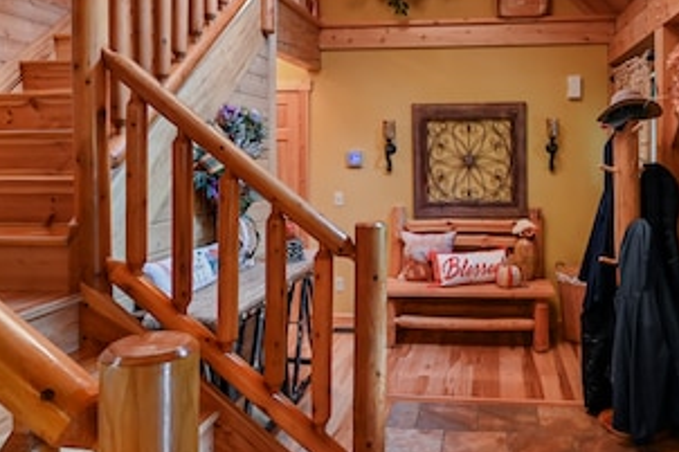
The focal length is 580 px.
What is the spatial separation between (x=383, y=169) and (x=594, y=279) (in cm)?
218

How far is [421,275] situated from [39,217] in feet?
9.17

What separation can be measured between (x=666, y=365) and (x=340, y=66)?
3.35 meters

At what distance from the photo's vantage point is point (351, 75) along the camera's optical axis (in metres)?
4.83

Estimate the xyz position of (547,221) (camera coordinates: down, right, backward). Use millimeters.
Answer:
(-37, 1716, -4534)

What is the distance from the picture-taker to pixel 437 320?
4342 millimetres

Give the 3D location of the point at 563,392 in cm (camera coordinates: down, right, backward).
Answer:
(101, 138, -349)

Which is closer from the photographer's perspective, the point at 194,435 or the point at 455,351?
the point at 194,435

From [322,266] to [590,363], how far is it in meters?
1.94

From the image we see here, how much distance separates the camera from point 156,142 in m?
2.60

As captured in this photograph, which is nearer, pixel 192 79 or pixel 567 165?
pixel 192 79

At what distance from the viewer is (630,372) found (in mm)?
2765

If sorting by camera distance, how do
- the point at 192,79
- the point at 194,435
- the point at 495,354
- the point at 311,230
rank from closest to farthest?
the point at 194,435 < the point at 311,230 < the point at 192,79 < the point at 495,354

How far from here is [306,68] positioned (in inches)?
188

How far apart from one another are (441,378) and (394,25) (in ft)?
9.10

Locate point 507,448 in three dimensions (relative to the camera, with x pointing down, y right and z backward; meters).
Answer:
(1.09, 0.85, -2.92)

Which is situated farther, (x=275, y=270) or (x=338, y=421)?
(x=338, y=421)

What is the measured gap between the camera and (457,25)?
4.51 m

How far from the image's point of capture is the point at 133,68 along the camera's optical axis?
2087mm

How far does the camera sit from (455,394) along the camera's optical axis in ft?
11.7

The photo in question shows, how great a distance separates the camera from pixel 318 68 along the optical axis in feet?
15.9

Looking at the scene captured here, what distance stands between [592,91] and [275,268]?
3.44 metres

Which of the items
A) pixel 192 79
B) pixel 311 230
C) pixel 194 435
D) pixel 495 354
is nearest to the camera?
pixel 194 435
